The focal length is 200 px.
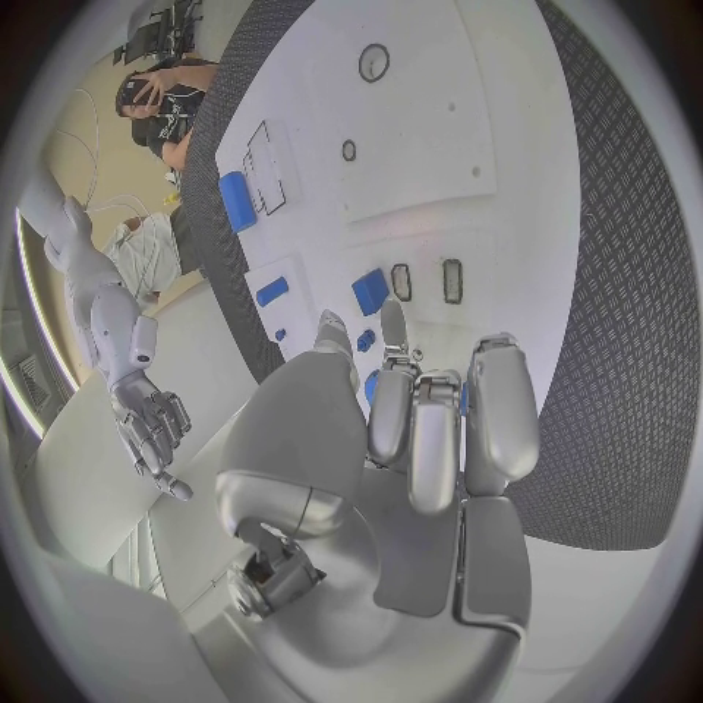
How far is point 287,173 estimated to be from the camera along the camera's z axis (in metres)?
0.14

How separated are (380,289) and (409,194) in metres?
0.06

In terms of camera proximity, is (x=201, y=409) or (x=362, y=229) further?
(x=201, y=409)

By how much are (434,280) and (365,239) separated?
0.06m

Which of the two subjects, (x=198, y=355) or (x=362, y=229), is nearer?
(x=362, y=229)

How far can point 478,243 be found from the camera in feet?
0.31

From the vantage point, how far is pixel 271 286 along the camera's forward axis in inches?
8.01

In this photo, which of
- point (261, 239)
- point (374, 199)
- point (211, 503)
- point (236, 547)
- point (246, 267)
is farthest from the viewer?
point (211, 503)

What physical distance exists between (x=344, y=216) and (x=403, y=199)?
0.05m

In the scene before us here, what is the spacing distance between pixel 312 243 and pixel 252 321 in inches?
11.69

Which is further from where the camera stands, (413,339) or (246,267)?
(246,267)

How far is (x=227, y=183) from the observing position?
175 mm

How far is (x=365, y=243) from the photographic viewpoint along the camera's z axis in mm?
142

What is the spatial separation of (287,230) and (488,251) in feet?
0.61

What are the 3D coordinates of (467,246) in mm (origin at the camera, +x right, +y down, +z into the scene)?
(65, -50, 98)

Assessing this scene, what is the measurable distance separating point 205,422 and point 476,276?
1.80 m

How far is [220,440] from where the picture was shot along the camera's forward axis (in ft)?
4.45

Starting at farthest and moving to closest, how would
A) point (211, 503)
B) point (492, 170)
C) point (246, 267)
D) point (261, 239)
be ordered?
point (211, 503) > point (246, 267) > point (261, 239) > point (492, 170)

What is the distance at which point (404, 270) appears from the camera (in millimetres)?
129

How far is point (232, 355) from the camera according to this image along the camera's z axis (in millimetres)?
1365

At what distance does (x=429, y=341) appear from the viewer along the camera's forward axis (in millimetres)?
149

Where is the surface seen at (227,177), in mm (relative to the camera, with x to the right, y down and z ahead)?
(-152, -170, 173)

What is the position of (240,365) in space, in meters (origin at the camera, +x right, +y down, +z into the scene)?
(-0.914, 0.068, 1.443)
